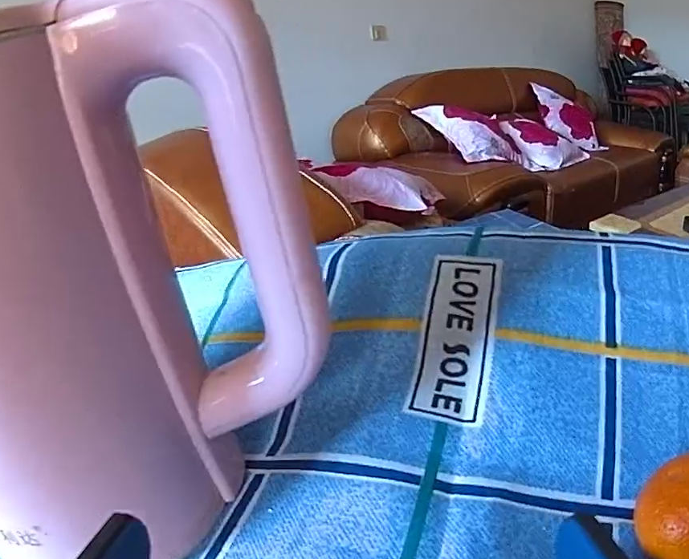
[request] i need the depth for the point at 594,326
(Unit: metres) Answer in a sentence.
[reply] That's 0.222 metres.
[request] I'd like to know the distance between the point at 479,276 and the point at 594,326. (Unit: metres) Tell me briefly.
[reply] Roughly 0.066 metres.
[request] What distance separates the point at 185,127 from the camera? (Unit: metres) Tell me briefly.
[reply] Roughly 1.983 metres from the viewpoint.
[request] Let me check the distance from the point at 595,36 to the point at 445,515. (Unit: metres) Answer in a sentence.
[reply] I'd say 4.507 metres.
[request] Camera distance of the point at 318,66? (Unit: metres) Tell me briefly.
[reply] 2.262 metres from the camera.
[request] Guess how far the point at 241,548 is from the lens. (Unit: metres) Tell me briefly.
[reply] 0.175 metres from the camera.
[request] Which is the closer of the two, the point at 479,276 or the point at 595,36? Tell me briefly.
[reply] Looks like the point at 479,276.
